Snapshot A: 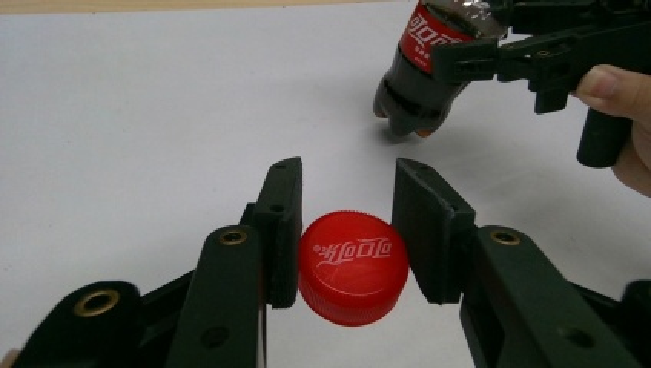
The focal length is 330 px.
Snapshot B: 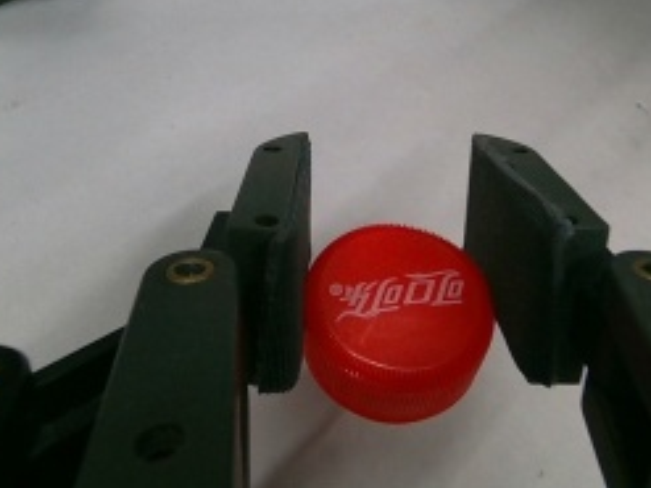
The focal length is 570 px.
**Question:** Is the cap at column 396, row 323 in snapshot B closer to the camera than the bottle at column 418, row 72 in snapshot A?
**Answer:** yes

